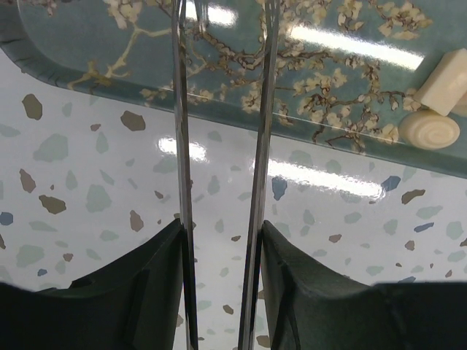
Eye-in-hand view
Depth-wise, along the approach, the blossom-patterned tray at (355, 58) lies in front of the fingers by 10.1 centimeters.
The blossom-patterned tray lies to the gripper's right.
